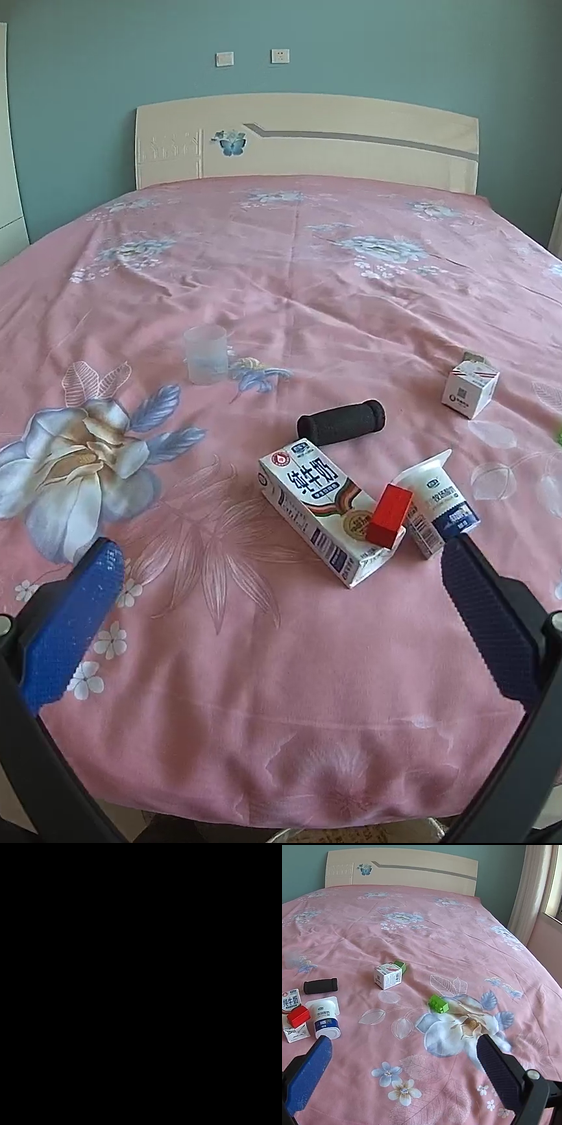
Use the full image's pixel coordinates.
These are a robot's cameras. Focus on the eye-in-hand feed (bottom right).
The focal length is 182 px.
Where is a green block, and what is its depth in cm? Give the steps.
Location: (438, 1004)
Edge pixels: (429, 998), (447, 1011)
Span in pixels = sqrt((447 - 429)**2 + (1011 - 998)**2) = 22 px
Actual span ~ 5.0 cm
Depth = focal length * actual span / span in pixels = 182 * 5.0 / 22 = 41.4 cm
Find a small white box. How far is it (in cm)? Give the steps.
Location: (388, 976)
Edge pixels: (374, 980), (402, 971)
Span in pixels = sqrt((402 - 374)**2 + (980 - 971)**2) = 29 px
Actual span ~ 7.5 cm
Depth = focal length * actual span / span in pixels = 182 * 7.5 / 29 = 47.1 cm
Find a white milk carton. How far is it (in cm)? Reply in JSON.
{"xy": [289, 1001], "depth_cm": 33.2}
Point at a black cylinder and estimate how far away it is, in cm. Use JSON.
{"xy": [320, 985], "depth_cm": 40.5}
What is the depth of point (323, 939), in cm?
65.7
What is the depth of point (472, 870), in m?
1.655
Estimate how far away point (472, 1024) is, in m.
0.370
